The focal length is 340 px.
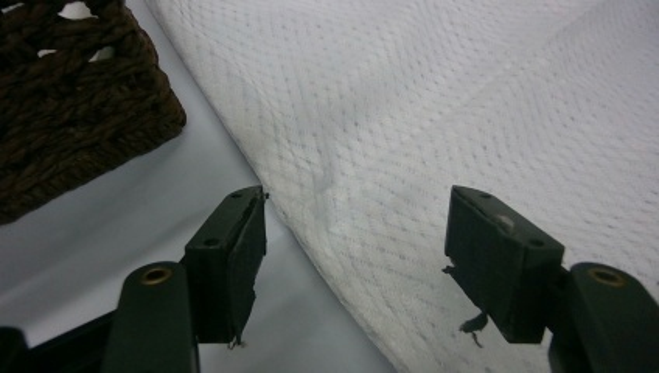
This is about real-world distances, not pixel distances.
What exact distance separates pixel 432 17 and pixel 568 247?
0.419 ft

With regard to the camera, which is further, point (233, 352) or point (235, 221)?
point (233, 352)

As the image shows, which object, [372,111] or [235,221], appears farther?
[372,111]

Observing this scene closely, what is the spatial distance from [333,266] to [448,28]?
0.138 metres

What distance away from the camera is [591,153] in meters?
0.146

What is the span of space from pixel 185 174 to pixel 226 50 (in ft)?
0.222

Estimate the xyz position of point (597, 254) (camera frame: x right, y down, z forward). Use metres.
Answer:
(0.100, 0.025, 0.124)

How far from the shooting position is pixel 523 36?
17.5 cm

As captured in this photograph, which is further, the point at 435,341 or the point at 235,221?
the point at 435,341

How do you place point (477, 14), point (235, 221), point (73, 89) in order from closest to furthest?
point (235, 221)
point (73, 89)
point (477, 14)

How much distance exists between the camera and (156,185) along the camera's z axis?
0.127m

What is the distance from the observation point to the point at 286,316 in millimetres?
108

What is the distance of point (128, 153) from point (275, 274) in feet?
0.243

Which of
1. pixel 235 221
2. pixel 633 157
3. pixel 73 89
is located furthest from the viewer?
pixel 633 157

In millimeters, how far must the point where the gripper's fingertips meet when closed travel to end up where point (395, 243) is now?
20

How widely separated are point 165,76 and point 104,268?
69 mm

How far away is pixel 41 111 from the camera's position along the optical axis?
98 millimetres

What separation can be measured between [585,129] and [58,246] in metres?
0.217

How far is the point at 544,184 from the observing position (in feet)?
0.454

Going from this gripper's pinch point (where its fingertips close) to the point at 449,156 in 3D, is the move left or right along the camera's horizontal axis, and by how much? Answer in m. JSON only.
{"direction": "right", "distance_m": 0.040}

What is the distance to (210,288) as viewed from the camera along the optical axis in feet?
0.224

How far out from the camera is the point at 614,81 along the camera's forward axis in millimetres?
167

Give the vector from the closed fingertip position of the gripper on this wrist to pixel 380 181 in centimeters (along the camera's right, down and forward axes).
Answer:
(1.0, -1.0, 2.0)

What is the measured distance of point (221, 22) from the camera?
0.169 m

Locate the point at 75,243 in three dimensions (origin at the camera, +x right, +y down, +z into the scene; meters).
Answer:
(-0.087, 0.019, 0.114)

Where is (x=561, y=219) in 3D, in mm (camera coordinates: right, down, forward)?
(91, 13, 131)

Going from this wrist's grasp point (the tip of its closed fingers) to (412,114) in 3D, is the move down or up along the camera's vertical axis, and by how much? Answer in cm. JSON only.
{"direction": "up", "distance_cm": 4.0}
